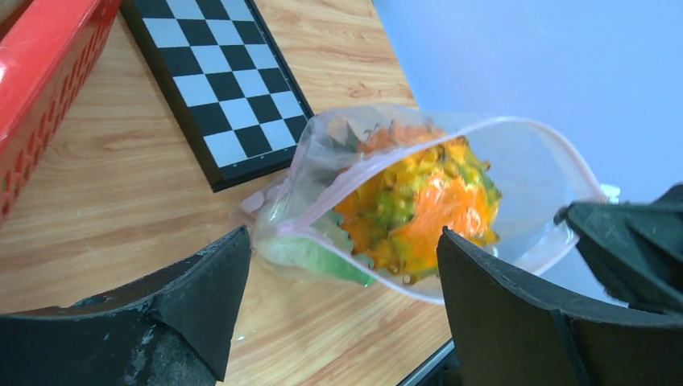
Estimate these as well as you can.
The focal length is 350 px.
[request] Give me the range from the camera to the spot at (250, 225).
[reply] It's roughly 388 millimeters from the lens.
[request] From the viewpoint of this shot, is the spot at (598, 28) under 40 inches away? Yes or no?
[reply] yes
